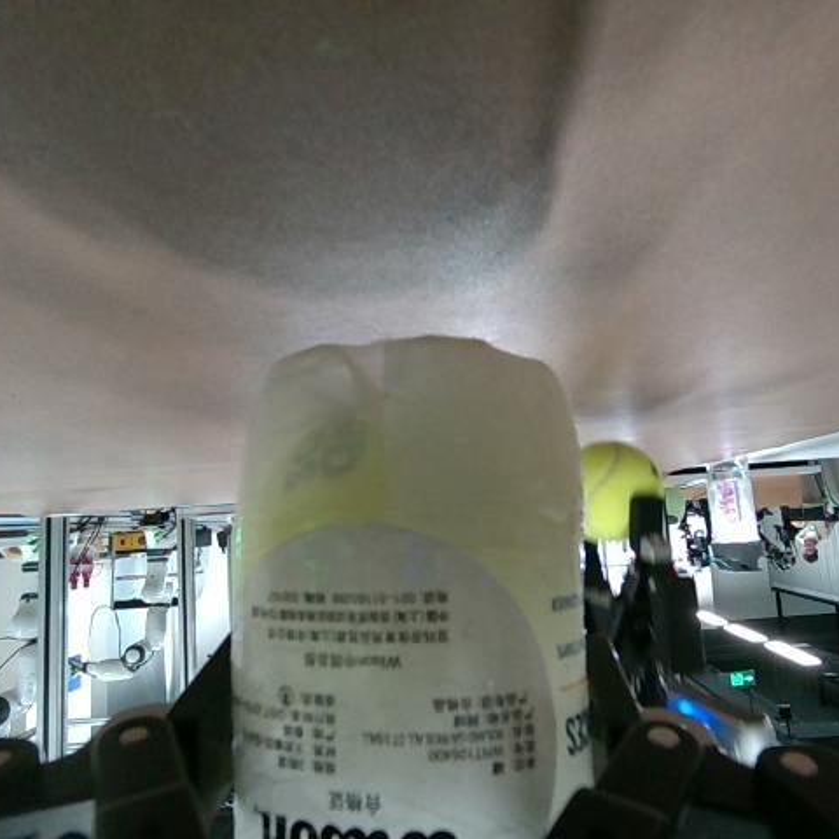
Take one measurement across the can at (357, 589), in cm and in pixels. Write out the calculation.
Real span ≈ 6.2 cm
Edges: (236, 589), (579, 589)
Span in pixels = 579 - 236 = 343 px
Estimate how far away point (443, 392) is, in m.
0.115
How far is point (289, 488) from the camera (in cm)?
11.6
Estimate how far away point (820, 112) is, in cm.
10.6
